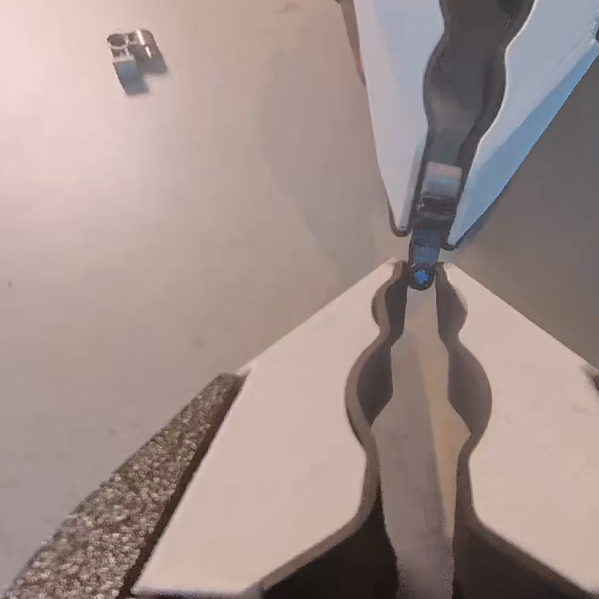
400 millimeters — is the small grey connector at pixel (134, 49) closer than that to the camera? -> yes
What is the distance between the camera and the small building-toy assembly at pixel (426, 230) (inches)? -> The distance from the camera to the small building-toy assembly at pixel (426, 230) is 5.7 inches.
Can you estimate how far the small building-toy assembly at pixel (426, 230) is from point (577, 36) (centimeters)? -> Taking depth into account, point (577, 36) and the small building-toy assembly at pixel (426, 230) are 6.2 centimeters apart.
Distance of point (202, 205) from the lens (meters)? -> The depth of point (202, 205) is 0.194 meters.
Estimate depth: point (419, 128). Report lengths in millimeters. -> From the lens, point (419, 128) is about 139 millimeters away.
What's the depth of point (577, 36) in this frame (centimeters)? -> In this image, the depth of point (577, 36) is roughly 13.2 centimeters.
